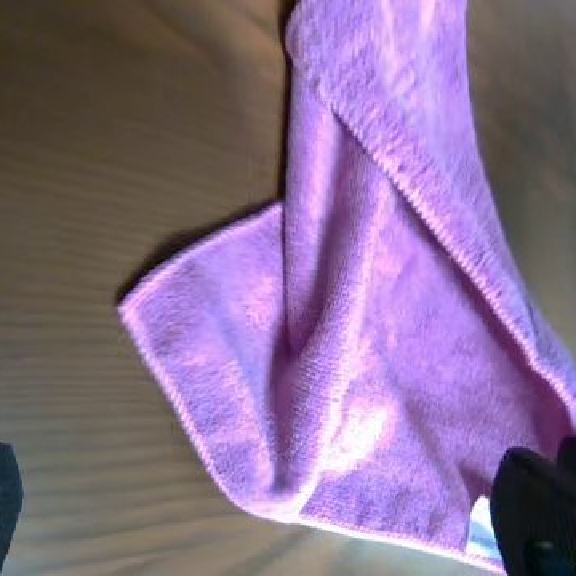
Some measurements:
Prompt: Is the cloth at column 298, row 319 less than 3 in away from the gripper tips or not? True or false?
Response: false

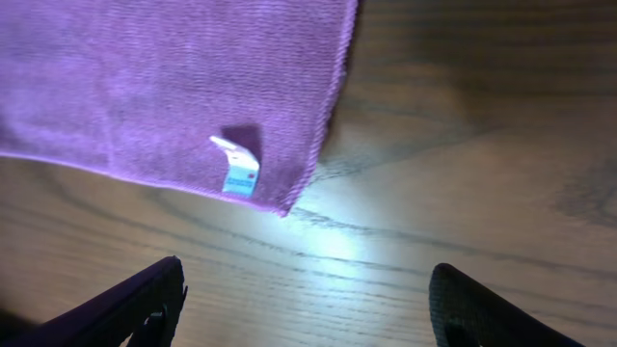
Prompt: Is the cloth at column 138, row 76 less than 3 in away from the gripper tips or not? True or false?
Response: false

